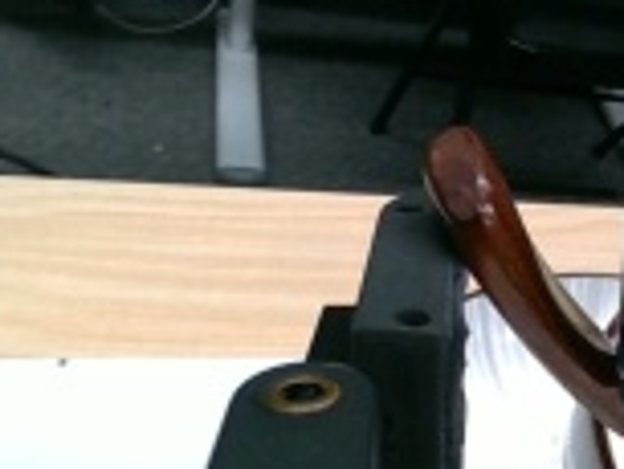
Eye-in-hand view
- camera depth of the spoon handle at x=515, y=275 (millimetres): 100
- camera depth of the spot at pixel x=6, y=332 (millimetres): 276
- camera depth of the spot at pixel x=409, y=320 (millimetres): 84
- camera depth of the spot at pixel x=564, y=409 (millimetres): 227
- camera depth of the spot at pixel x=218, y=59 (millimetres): 1623
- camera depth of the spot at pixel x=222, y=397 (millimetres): 241
